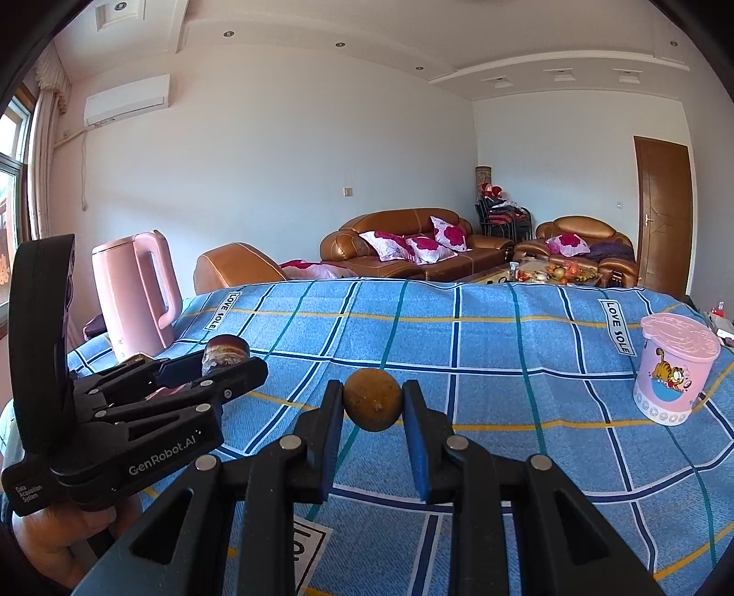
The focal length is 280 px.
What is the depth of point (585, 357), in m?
0.255
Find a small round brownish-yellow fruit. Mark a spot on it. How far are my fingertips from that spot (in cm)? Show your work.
Where the fingertips would meet: at (372, 393), depth ≈ 12.9 cm
Small round brownish-yellow fruit: at (373, 398), depth ≈ 11.0 cm
Ahead = object depth - fingertip depth = 11.0 - 12.9 = -1.9 cm
Right of the fingertips ≈ 0.0 cm
Down from the fingertips ≈ -0.3 cm
Total distance = √(ahead² + right² + down²) = √((-1.9)² + 0.0² + (-0.3)²) = 1.9 cm
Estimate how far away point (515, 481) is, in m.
0.061
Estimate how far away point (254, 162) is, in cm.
206.5
